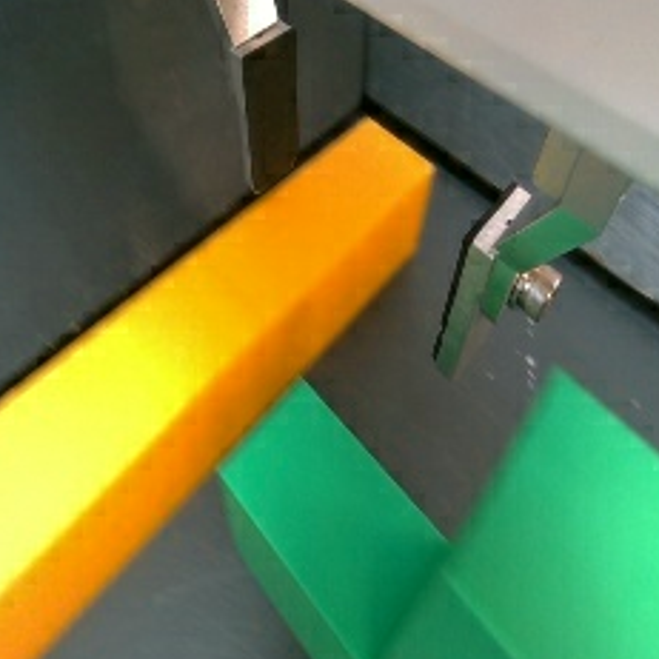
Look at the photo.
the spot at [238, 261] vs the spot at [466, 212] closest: The spot at [238, 261]
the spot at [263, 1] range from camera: 14.7 centimeters
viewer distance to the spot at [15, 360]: 16.1 centimeters
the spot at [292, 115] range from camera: 16.7 centimeters
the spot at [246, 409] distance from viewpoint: 15.7 centimeters
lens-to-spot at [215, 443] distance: 15.1 centimeters
